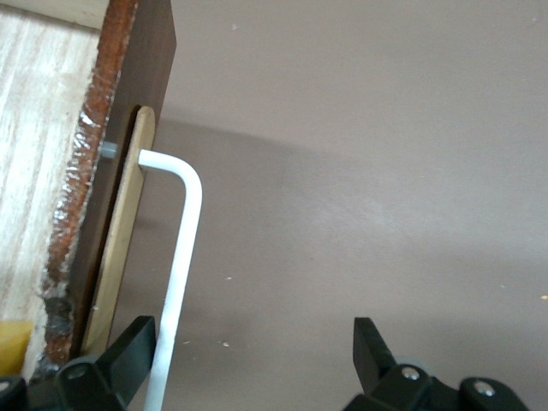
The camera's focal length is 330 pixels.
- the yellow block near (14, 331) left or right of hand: Left.
